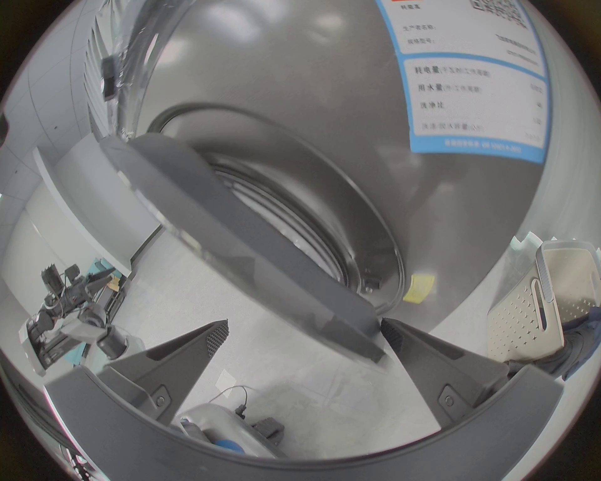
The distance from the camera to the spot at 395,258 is 10.4 cm.
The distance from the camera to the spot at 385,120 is 4.7 cm.
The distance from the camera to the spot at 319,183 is 8.8 cm.
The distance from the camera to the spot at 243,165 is 10.8 cm.
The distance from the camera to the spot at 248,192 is 13.1 cm.
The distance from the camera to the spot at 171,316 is 92.5 cm.
